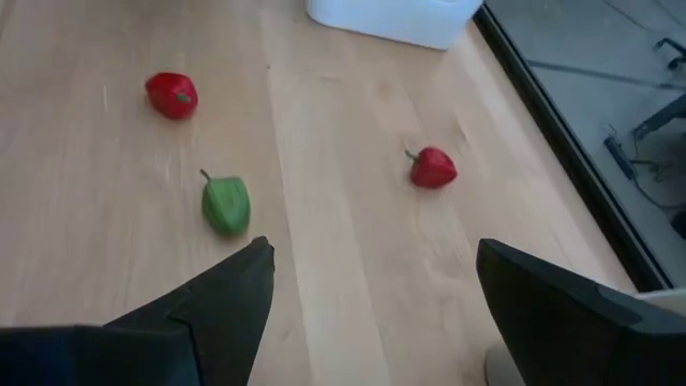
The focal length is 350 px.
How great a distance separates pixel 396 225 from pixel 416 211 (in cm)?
2.4

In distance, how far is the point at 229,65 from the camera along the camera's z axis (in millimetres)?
298

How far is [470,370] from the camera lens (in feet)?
0.72

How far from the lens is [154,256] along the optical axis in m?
0.20

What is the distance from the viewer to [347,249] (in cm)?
23.9

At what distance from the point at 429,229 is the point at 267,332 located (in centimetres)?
14.1

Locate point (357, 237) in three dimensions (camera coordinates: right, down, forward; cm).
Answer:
(0.8, 3.0, 24.7)

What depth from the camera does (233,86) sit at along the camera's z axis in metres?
0.29

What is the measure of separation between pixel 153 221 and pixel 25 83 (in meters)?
0.14

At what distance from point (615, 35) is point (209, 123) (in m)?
3.71

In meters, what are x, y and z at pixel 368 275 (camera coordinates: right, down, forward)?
(0.015, 0.054, 0.234)

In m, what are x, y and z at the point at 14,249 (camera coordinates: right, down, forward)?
(-0.173, 0.029, 0.181)

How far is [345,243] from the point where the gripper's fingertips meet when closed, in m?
0.13

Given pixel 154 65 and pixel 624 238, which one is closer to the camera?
pixel 154 65

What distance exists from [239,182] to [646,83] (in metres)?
3.37

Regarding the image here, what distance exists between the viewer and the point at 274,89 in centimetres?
29.9

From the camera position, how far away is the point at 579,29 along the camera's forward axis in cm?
271.1

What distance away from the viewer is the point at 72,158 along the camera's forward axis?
0.21m

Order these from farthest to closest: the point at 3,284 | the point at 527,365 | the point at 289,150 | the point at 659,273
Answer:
the point at 659,273
the point at 289,150
the point at 3,284
the point at 527,365

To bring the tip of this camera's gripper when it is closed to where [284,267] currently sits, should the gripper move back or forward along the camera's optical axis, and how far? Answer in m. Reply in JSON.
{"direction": "forward", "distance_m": 0.110}

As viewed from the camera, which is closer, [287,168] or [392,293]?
[392,293]

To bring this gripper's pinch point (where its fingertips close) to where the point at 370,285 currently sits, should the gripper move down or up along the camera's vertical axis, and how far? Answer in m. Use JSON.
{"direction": "down", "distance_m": 0.042}

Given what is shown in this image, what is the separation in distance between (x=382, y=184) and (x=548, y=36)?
9.244 feet

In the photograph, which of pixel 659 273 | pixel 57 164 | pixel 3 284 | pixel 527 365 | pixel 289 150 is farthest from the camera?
pixel 659 273

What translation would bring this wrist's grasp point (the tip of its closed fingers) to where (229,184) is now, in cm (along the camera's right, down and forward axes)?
(-8.1, -2.4, 10.3)

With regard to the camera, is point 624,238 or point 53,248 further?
point 624,238

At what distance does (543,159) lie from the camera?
363 millimetres
